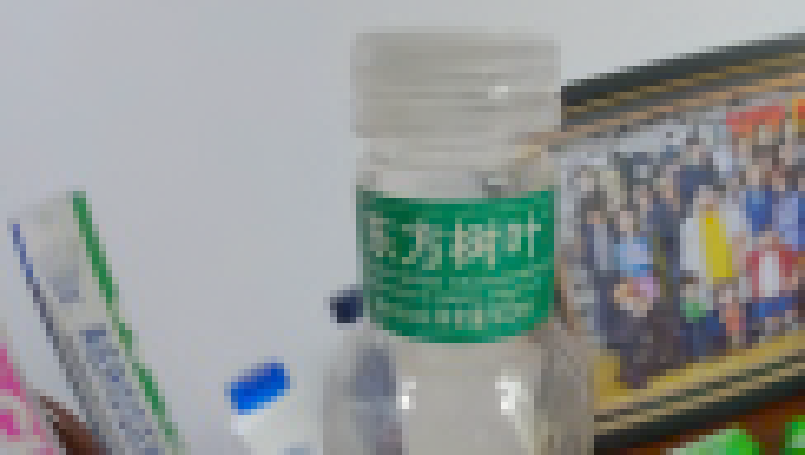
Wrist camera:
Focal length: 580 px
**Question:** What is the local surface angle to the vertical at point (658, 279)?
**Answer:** 11 degrees

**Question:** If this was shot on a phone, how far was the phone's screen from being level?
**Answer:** 83 degrees

